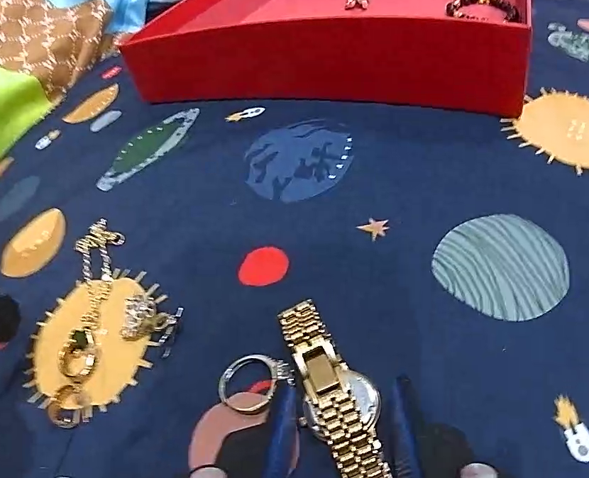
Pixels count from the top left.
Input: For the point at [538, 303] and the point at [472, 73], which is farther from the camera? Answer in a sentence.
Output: Of the point at [538, 303] and the point at [472, 73], the one with the larger depth is the point at [472, 73].
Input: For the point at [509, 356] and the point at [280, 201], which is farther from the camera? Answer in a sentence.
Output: Of the point at [509, 356] and the point at [280, 201], the one with the larger depth is the point at [280, 201].
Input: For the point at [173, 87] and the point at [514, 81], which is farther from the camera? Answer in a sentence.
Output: Of the point at [173, 87] and the point at [514, 81], the one with the larger depth is the point at [173, 87].
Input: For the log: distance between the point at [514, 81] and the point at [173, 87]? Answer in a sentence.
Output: The distance separating the point at [514, 81] and the point at [173, 87] is roughly 19.9 centimetres.
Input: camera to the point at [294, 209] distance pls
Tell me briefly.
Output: The depth of the point at [294, 209] is 18.1 centimetres.
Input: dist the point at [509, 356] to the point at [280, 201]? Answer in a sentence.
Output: A straight line from the point at [509, 356] to the point at [280, 201] would be 11.0 centimetres long.
